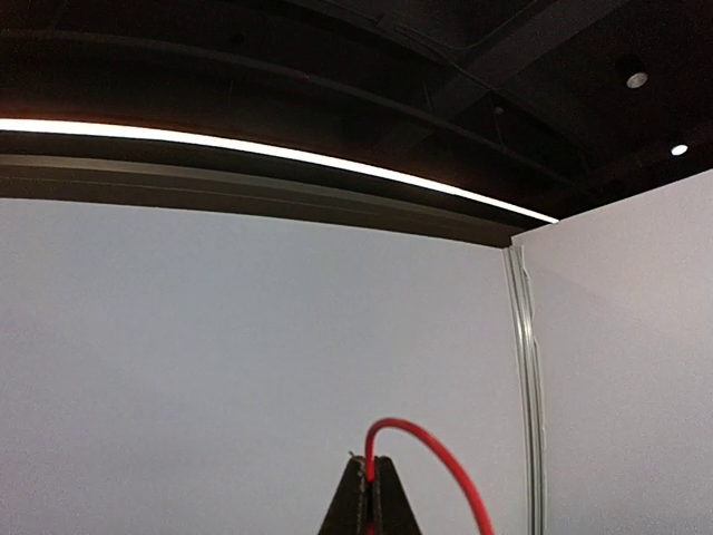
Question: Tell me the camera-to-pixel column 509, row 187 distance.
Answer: 3.58 m.

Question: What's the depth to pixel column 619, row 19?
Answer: 1.55 m.

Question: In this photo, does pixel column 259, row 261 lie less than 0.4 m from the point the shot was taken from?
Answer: Nope.

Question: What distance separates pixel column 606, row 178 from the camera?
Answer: 3.05 m.

